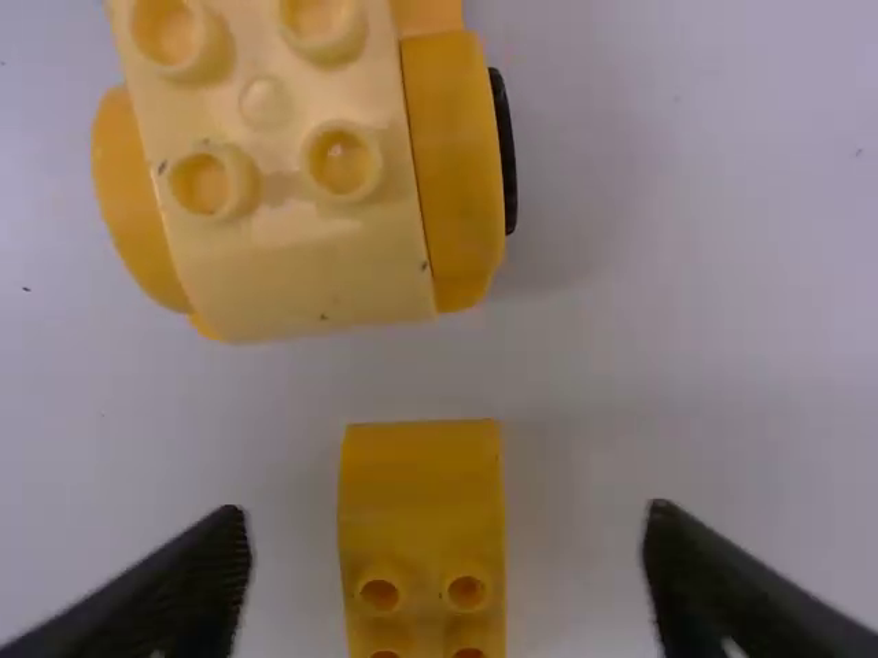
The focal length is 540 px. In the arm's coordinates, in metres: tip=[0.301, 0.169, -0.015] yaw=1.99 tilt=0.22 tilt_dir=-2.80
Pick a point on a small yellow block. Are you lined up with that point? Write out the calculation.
Small yellow block: pixel (421, 473)
Going straight down, the gripper lands at: (444, 532)
Error right in the picture ≈ -0.004 m
Error up in the picture ≈ 0.008 m
Picture right, in the arm's axes = (cos(yaw), sin(yaw)) = (cos(1.99), sin(1.99)) = (-0.407, 0.913)
Picture up, in the arm's axes = (-sin(yaw), cos(yaw)) = (-0.913, -0.407)
Move = error right × picture right + error up × picture up = -0.004 × (-0.407, 0.913) + 0.008 × (-0.913, -0.407) = (-0.006, -0.007) m
Goal = tip + move = (0.301, 0.169) + (-0.006, -0.007) = (0.295, 0.162) m
Length of the move = √((-0.006)² + (-0.007)²) = 0.009 m
Lined up (within 0.02 m)? 0.009 < 0.02, so yes
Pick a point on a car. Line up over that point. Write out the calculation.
Car: pixel (301, 261)
Going straight down, the gripper lands at: (444, 532)
Error right in the picture ≈ -0.017 m
Error up in the picture ≈ 0.049 m
Picture right, in the arm's axes = (cos(yaw), sin(yaw)) = (cos(1.99), sin(1.99)) = (-0.407, 0.913)
Picture up, in the arm's axes = (-sin(yaw), cos(yaw)) = (-0.913, -0.407)
Move = error right × picture right + error up × picture up = -0.017 × (-0.407, 0.913) + 0.049 × (-0.913, -0.407) = (-0.038, -0.035) m
Goal = tip + move = (0.301, 0.169) + (-0.038, -0.035) = (0.263, 0.134) m
Length of the move = √((-0.038)² + (-0.035)²) = 0.052 m
Lined up already (within 0.02 m)? 0.052 ≥ 0.02, so no
